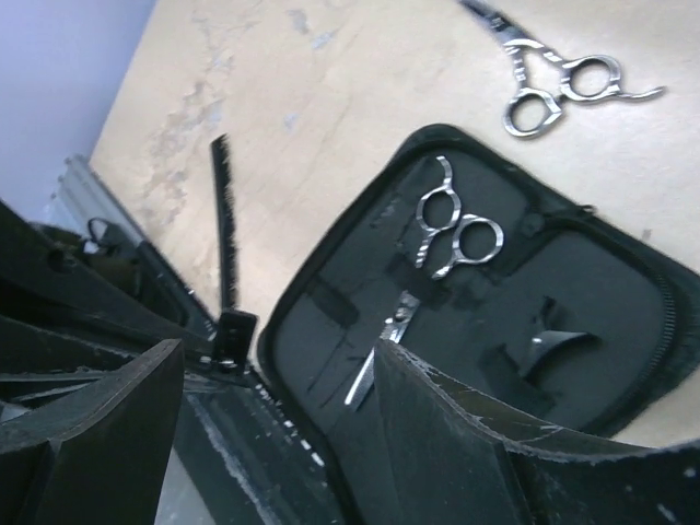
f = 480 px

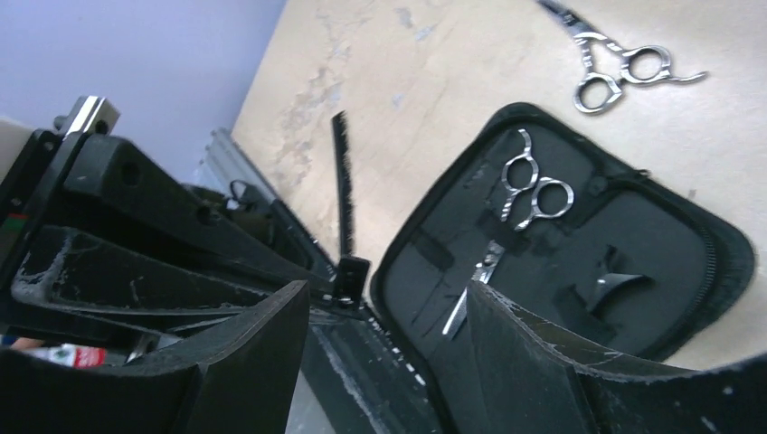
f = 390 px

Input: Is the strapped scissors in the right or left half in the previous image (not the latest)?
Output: right
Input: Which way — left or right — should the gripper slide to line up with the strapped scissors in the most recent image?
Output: right
